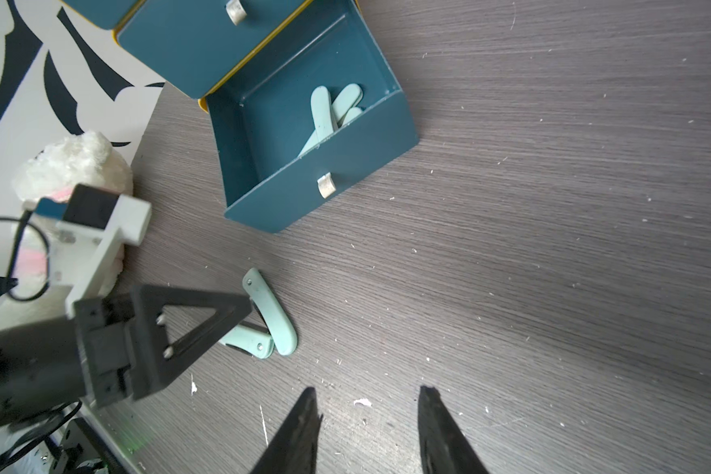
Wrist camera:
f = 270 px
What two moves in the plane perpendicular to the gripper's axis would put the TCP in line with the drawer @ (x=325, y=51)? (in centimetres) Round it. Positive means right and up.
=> -6, 14
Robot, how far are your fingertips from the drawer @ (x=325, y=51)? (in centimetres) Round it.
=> 36
